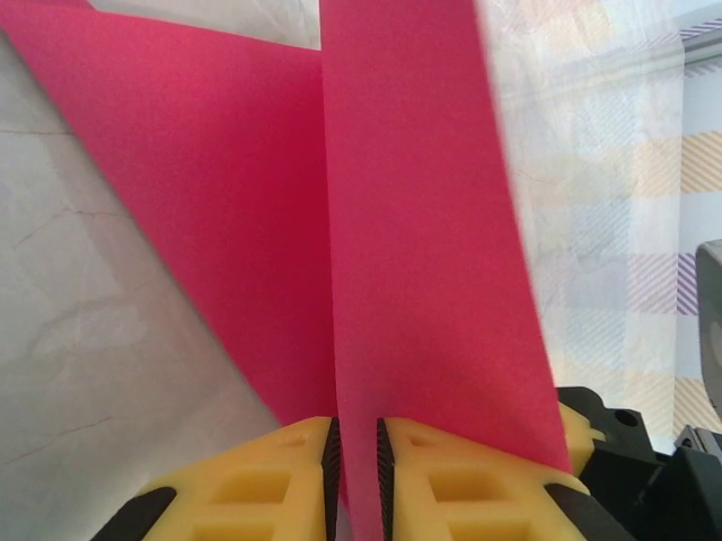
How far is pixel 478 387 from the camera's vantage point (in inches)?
3.07

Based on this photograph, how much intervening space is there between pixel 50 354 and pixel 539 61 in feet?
0.861

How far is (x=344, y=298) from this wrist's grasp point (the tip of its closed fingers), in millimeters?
30

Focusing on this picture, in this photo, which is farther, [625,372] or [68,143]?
[625,372]

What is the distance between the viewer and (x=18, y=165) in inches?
3.06

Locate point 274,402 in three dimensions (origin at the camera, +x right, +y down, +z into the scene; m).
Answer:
(-0.021, 0.034, 0.116)

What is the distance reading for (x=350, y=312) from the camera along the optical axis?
0.308ft

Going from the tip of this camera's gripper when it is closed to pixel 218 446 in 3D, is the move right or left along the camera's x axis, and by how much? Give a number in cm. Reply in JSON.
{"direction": "left", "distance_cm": 3.4}

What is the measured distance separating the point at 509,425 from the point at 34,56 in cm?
10.6

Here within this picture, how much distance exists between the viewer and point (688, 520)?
0.107m

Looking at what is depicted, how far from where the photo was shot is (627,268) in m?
0.386

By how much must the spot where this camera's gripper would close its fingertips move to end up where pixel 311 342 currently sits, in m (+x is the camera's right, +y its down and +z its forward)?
(-0.013, -0.016, 0.030)

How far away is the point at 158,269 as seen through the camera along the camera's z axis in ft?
0.314

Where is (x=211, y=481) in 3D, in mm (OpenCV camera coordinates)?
(-21, 31, 65)

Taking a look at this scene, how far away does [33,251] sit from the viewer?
7.9 cm

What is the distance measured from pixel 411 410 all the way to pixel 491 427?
1.7cm

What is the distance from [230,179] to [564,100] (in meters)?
0.245

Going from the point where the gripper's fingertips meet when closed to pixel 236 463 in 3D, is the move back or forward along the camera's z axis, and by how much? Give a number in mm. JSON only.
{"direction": "back", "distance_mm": 23}

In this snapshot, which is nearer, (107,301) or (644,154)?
(107,301)

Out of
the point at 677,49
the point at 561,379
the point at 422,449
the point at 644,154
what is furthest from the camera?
the point at 677,49

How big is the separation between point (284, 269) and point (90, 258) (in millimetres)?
45

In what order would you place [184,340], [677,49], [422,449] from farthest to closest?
1. [677,49]
2. [184,340]
3. [422,449]

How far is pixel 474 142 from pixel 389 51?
0.91 inches

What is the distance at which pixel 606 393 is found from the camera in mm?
343

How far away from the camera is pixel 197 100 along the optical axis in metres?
0.098

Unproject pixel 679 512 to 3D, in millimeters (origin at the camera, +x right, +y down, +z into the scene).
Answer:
(82, 60, 110)
